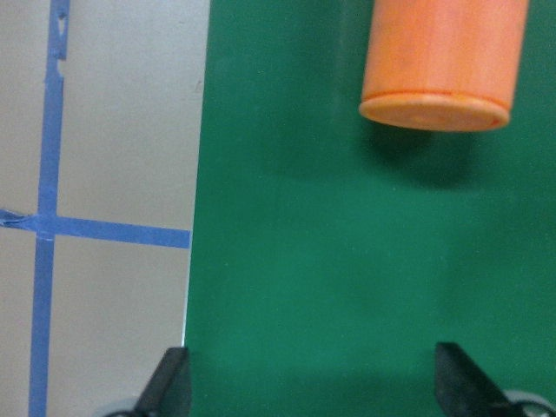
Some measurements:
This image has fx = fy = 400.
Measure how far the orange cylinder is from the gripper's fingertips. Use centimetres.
11.6 cm

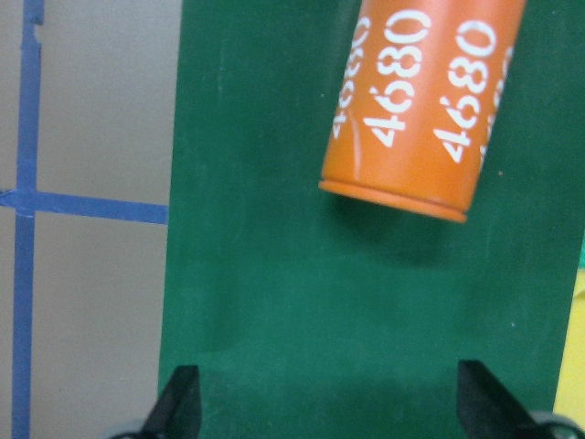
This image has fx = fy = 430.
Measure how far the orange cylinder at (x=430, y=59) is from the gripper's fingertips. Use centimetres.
11.3 cm

